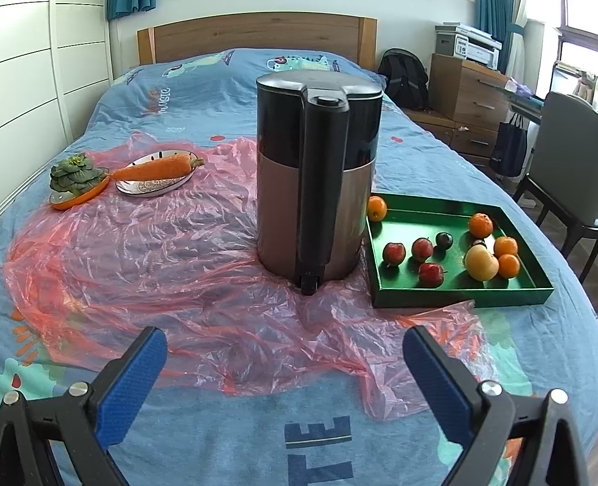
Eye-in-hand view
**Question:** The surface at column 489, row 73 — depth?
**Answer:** 1.257 m

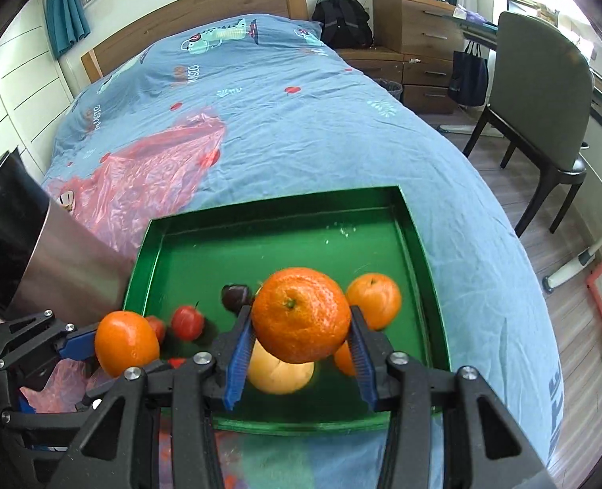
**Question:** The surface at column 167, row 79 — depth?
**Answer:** 0.738 m

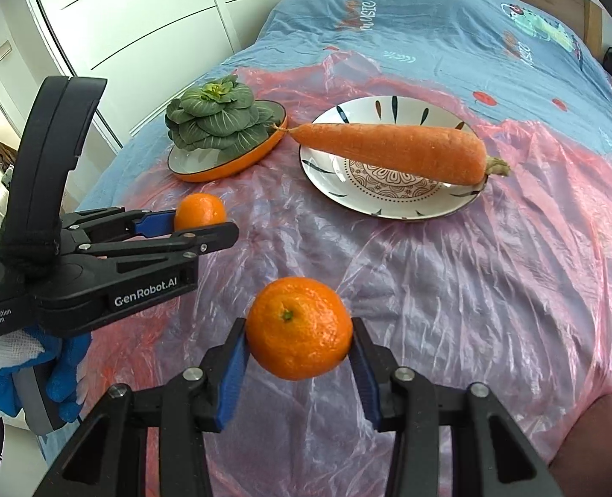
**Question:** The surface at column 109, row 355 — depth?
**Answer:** 0.173 m

